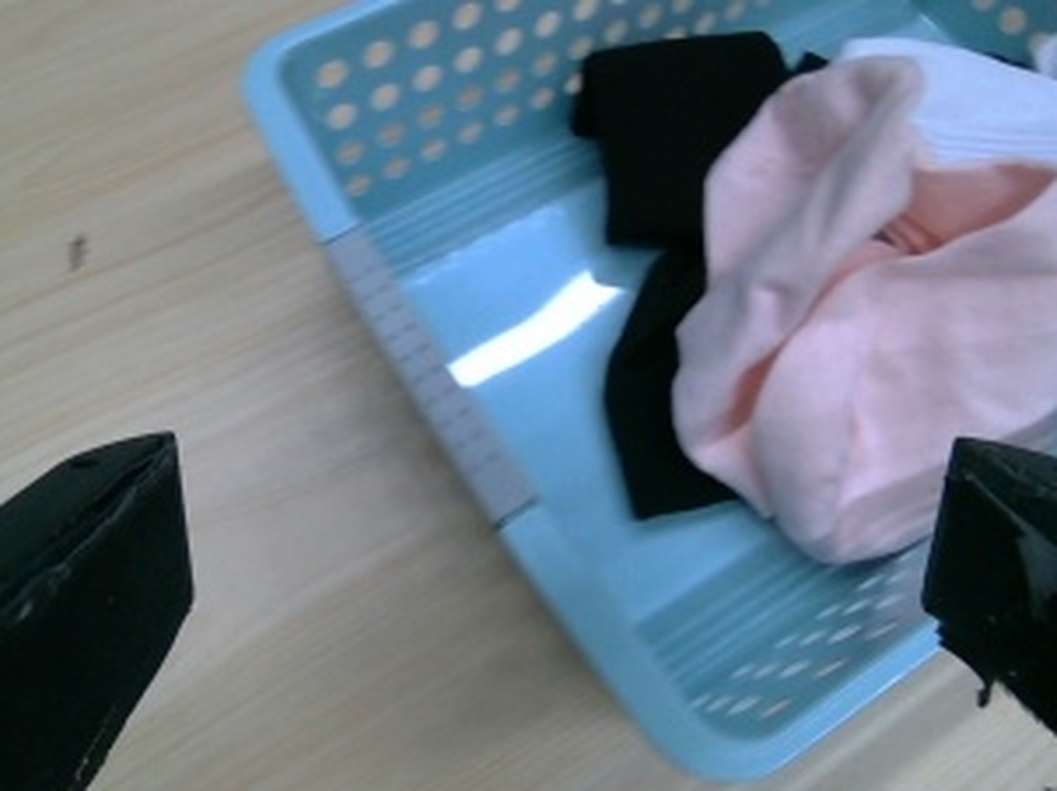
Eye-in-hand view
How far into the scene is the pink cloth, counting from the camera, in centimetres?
21.7 cm
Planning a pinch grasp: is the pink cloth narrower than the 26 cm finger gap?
yes
